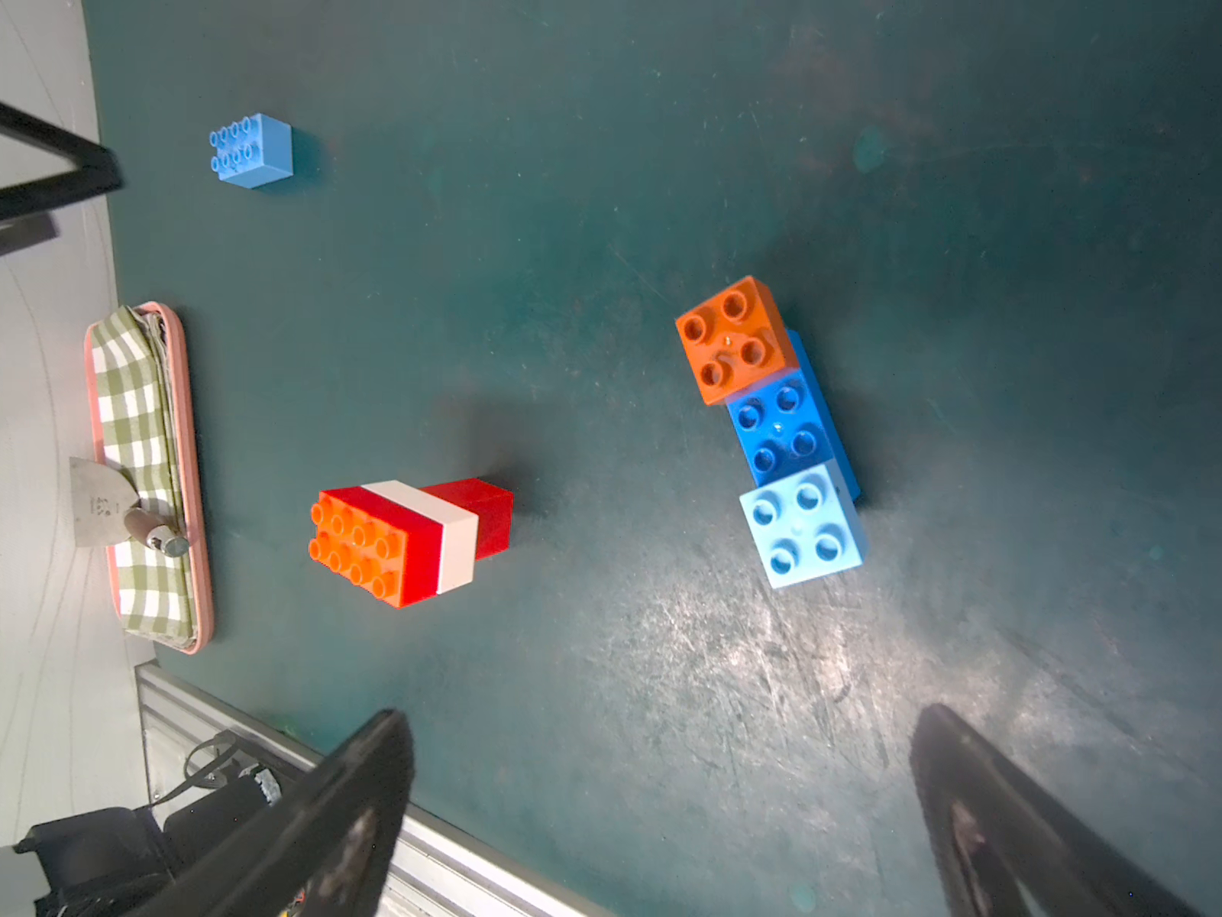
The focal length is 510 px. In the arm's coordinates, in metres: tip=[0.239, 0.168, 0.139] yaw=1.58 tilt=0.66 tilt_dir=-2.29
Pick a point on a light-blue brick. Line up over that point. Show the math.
Light-blue brick: at (801, 524)
Where the gripper would land: (809, 572)
Gap right in the picture ≈ 0.006 m
Gap up in the picture ≈ 0.025 m
Picture right, in the arm's axes = (cos(yaw), sin(yaw)) = (cos(1.58), sin(1.58)) = (-0.009, 1.000)
Picture up, in the arm's axes = (-sin(yaw), cos(yaw)) = (-1.000, -0.009)
Move = gap right × picture right + gap up × picture up = 0.006 × (-0.009, 1.000) + 0.025 × (-1.000, -0.009) = (-0.025, 0.006) m
New position = tip + move = (0.239, 0.168) + (-0.025, 0.006) = (0.214, 0.174) m
Length of the move = √((-0.025)² + 0.006²) = 0.026 m
Lined up before moving (within 0.02 m)? 0.026 ≥ 0.02, so no
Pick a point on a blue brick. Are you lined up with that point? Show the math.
Blue brick: at (782, 429)
Where the gripper would land: (809, 572)
Gap right in the picture ≈ -0.006 m
Gap up in the picture ≈ 0.054 m
Picture right, in the arm's axes = (cos(yaw), sin(yaw)) = (cos(1.58), sin(1.58)) = (-0.009, 1.000)
Picture up, in the arm's axes = (-sin(yaw), cos(yaw)) = (-1.000, -0.009)
Move = gap right × picture right + gap up × picture up = -0.006 × (-0.009, 1.000) + 0.054 × (-1.000, -0.009) = (-0.054, -0.006) m
New position = tip + move = (0.239, 0.168) + (-0.054, -0.006) = (0.185, 0.162) m
Length of the move = √((-0.054)² + (-0.006)²) = 0.054 m
Lined up (within 0.02 m)? 0.054 ≥ 0.02, so no
